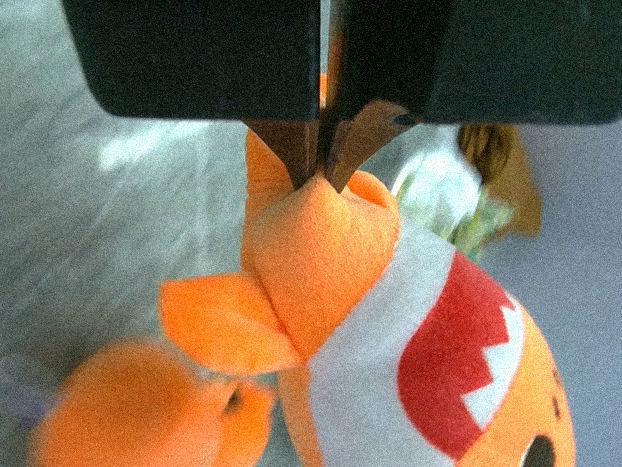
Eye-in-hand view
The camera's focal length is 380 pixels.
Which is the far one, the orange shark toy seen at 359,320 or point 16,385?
point 16,385

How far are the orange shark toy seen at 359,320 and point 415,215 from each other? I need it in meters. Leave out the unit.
0.304

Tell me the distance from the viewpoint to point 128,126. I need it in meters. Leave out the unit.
0.276

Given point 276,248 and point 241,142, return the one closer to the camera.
point 276,248

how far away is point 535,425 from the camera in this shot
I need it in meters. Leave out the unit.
0.113

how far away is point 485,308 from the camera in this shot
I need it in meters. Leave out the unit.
0.119

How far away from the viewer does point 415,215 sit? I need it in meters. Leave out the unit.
0.403

